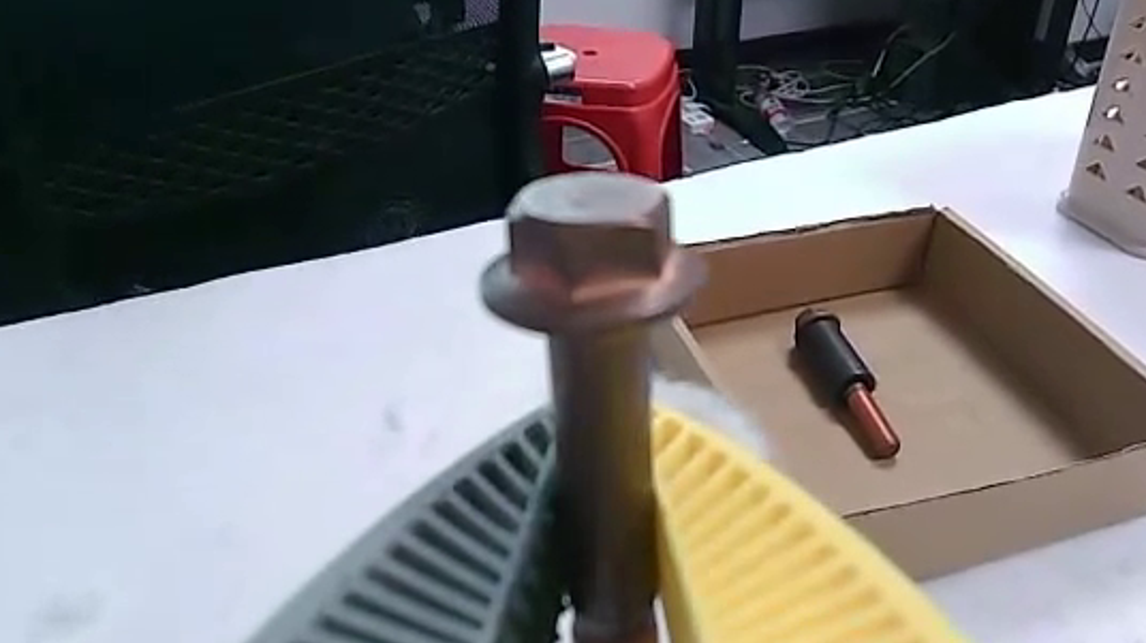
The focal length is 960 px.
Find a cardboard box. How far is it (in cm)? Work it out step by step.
Pixel: (1040, 438)
Opposite edges: (745, 240), (1096, 527)
Apparent size = sqrt((1096 - 745)**2 + (527 - 240)**2) = 453 px
Actual size ~ 17.3 cm
Distance from the camera = focal length * actual size / apparent size = 960 * 17.3 / 453 = 36.7 cm
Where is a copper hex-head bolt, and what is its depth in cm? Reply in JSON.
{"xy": [595, 268], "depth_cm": 9.6}
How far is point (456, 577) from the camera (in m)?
0.095
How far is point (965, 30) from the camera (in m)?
2.252
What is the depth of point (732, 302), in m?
0.430
